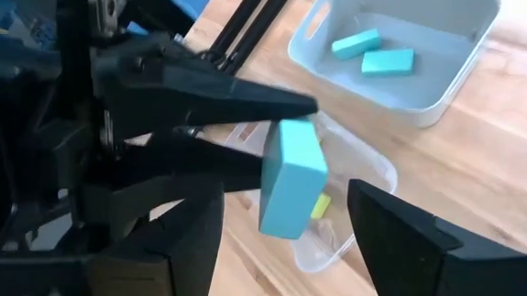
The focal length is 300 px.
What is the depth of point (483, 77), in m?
0.34
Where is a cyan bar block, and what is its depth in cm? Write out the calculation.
Location: (390, 62)
Opposite edges: (362, 62), (412, 62)
Span in the image = 412 - 362 = 50 px
Real span ≈ 6.1 cm
Depth = focal length * real span / span in the image = 300 * 6.1 / 50 = 36.6 cm
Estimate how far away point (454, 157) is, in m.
0.33
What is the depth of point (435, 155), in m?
0.34
